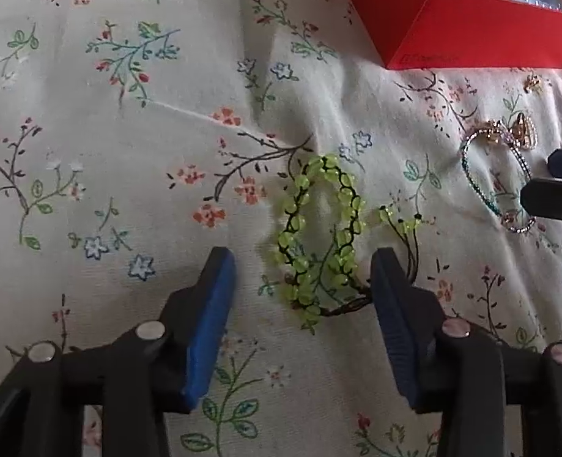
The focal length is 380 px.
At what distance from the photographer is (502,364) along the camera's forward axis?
6.6 centimetres

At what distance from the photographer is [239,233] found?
0.138 metres

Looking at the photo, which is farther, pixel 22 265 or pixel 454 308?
pixel 454 308

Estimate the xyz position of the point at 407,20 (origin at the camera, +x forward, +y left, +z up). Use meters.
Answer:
(0.149, -0.059, 0.096)

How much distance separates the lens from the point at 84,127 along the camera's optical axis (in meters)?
0.138

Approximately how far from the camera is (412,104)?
17.0cm

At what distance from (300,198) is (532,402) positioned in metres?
0.109

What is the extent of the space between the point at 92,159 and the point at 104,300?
5.6 cm

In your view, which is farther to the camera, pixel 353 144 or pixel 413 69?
pixel 413 69

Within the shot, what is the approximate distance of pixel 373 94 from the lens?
0.547 ft

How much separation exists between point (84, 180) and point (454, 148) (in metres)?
0.169

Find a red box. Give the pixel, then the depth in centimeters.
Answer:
(488, 37), 16.3 centimeters

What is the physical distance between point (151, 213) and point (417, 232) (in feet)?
0.353

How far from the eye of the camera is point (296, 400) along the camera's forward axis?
0.123m

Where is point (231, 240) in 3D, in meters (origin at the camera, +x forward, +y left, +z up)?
(0.136, 0.018, -0.004)

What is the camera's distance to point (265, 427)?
11.7 centimetres

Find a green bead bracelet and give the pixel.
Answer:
(319,232)

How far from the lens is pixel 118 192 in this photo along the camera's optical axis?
133mm

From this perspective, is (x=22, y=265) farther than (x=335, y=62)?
No
